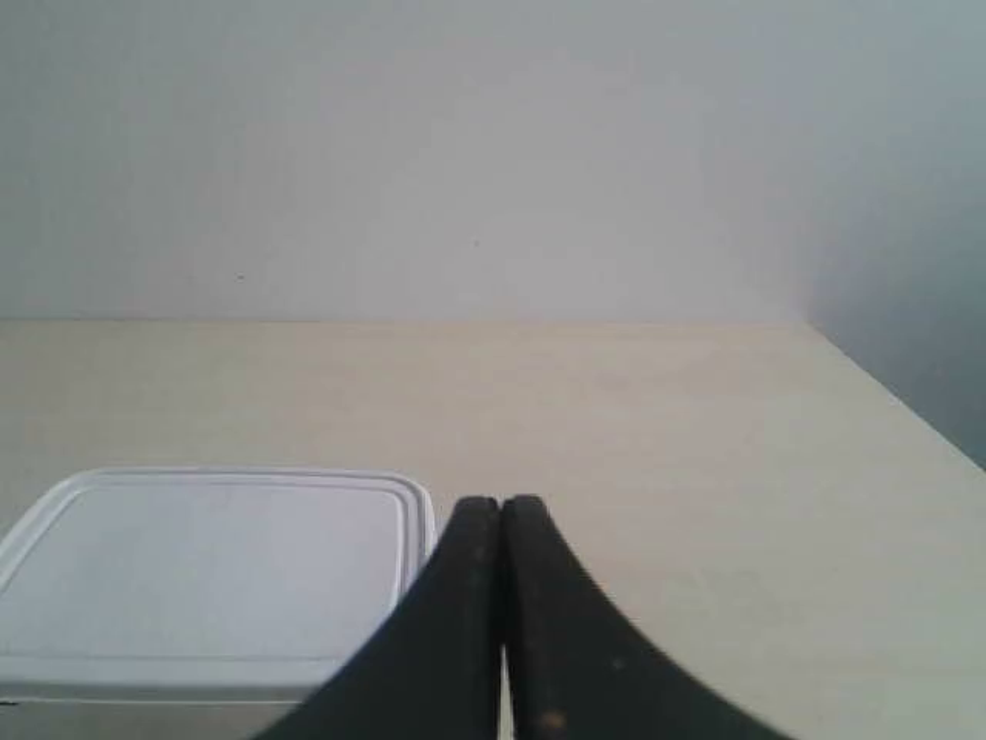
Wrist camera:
In the end effector's own frame, reaching the white container located at x=202, y=572 takes a move of twelve centimetres left, thirteen centimetres down and seventeen centimetres forward.
